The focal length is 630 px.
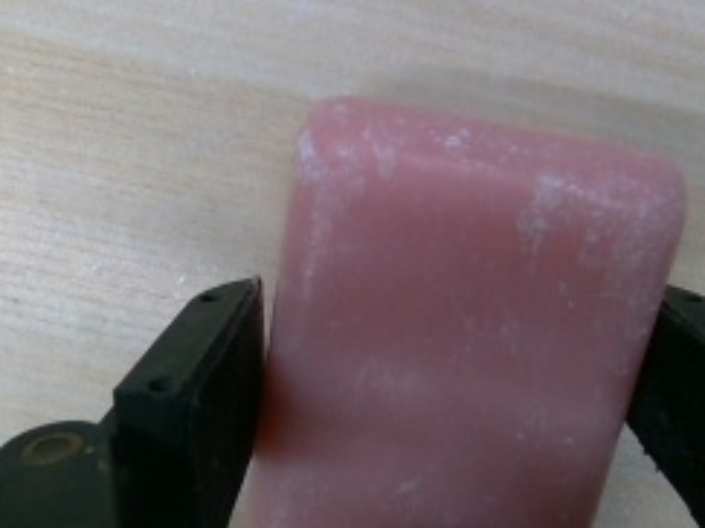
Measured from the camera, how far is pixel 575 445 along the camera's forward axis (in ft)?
0.249

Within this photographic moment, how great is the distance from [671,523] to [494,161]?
3.62 inches

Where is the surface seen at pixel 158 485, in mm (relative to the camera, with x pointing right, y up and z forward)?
(-21, -24, 70)

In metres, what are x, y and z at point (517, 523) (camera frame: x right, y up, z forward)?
(0.021, -0.033, 0.079)

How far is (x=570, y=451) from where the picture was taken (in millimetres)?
76

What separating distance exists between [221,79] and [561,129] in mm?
58

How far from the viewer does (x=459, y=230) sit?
0.234 ft

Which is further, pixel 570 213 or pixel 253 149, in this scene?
pixel 253 149

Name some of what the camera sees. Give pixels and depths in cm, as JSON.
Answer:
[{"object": "soap bar", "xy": [465, 372], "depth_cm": 7.5}]

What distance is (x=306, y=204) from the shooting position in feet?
0.243

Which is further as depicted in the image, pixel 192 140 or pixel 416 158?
pixel 192 140

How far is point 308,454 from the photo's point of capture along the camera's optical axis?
81 millimetres

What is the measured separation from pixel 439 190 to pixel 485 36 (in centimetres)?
4.5

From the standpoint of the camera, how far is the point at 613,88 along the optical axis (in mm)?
102

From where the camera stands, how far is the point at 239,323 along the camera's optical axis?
0.273 ft

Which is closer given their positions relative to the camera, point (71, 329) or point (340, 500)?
point (340, 500)

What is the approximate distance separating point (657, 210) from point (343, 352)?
4.0cm

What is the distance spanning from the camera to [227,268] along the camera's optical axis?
0.382ft
